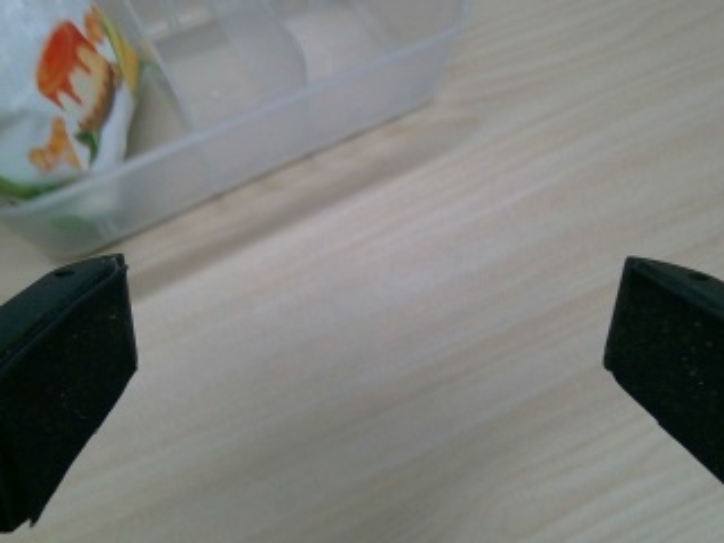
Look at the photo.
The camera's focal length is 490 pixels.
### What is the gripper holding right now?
Nothing, it is empty.

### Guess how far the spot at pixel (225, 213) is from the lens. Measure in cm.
22.7

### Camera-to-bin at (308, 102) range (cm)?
20.2

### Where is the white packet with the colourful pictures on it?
The white packet is in the clear plastic container.

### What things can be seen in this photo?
There is a clear plastic container, a white packet with a colourful print, a light wood-grain surface and two black gripper fingers.

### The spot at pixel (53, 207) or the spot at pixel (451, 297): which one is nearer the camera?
spot at pixel (53, 207)

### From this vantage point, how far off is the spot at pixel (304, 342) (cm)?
20.0

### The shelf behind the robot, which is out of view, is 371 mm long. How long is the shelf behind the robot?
The shelf behind the robot is 371 mm long.

